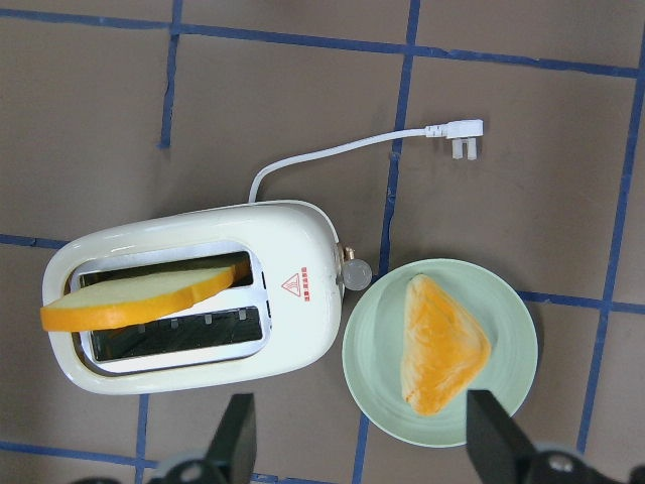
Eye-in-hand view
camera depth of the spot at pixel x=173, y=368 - 35.3 centimeters
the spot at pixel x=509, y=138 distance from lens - 47.6 centimeters
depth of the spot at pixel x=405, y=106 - 47.8 centimeters
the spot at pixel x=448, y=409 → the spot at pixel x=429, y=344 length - 9.6 centimeters
